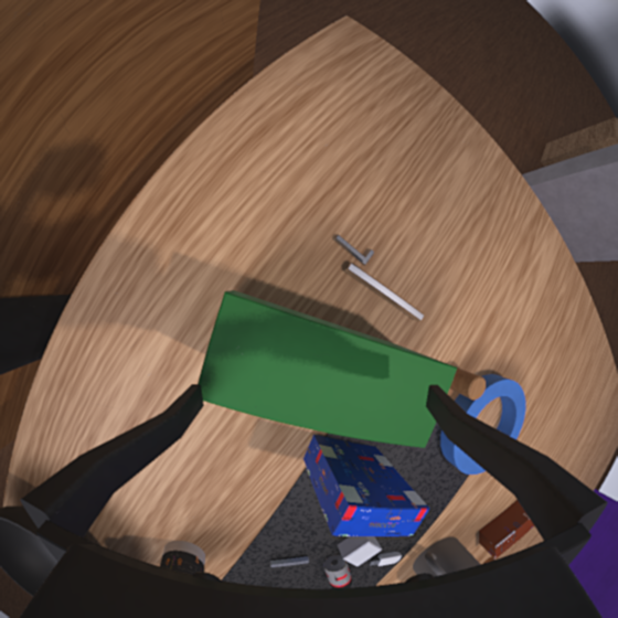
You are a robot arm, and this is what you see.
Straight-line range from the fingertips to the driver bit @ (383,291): 13.2cm.
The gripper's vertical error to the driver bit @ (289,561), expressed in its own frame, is 24.5cm down.
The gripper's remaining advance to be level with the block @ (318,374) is 1.7cm.
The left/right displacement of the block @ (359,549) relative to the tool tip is 4.8cm to the right.
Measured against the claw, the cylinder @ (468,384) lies right.
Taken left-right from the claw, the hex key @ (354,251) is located 3.1cm to the right.
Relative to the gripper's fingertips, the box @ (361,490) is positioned 3.1cm to the right, 8.1cm down and 2.1cm forward.
